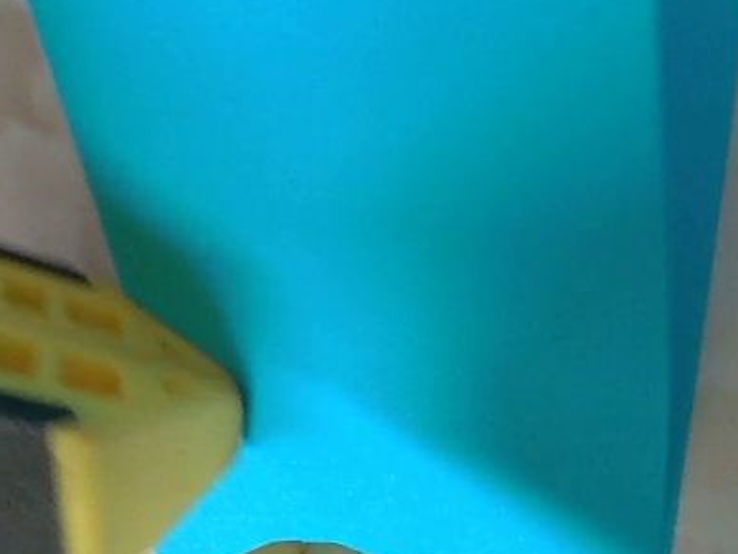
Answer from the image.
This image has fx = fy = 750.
Out of the spot at pixel [6, 478] and the spot at pixel [213, 280], the one further from the camera is the spot at pixel [213, 280].
distance from the spot at pixel [6, 478] to the spot at pixel [624, 368] is roughly 80 millimeters
The range from the camera to the spot at pixel [411, 442] is 112 millimeters.
The straight-line distance between the spot at pixel [679, 391] and the spot at pixel [411, 442] is 39 millimeters.
